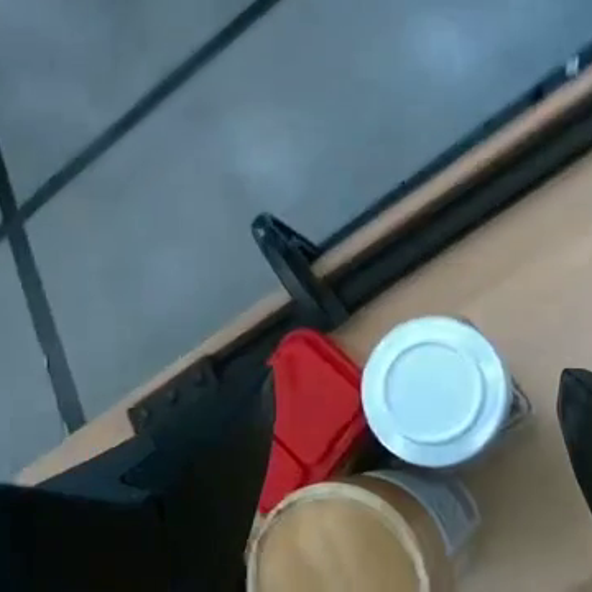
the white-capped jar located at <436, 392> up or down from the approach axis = Down.
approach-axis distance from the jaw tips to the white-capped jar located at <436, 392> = 42 millimetres.
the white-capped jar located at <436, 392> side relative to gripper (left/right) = Right.
